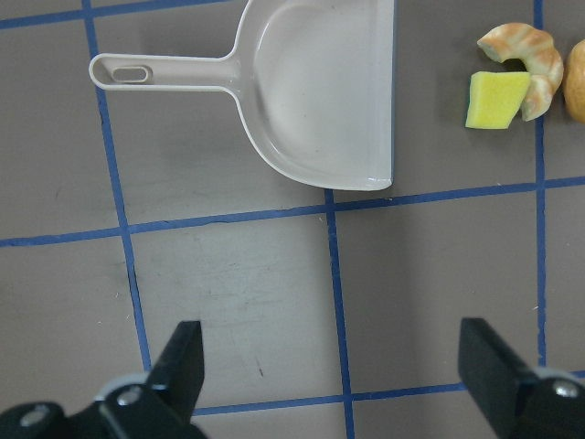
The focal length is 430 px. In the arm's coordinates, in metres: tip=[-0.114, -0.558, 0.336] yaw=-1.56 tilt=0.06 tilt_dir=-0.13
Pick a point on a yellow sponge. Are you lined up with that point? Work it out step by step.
Yellow sponge: pixel (496, 93)
Going straight down, the gripper lands at: (314, 209)
Gap right in the image ≈ 0.189 m
Gap up in the image ≈ 0.122 m
Image right, in the arm's axes = (cos(yaw), sin(yaw)) = (cos(-1.56), sin(-1.56)) = (0.011, -1.000)
Image up, in the arm's axes = (-sin(yaw), cos(yaw)) = (1.000, 0.011)
Move = gap right × image right + gap up × image up = 0.189 × (0.011, -1.000) + 0.122 × (1.000, 0.011) = (0.124, -0.188) m
New position = tip + move = (-0.114, -0.558) + (0.124, -0.188) = (0.010, -0.746) m
Distance to move = √(0.124² + (-0.188)²) = 0.225 m
Lined up (within 0.02 m)? 0.225 ≥ 0.02, so no
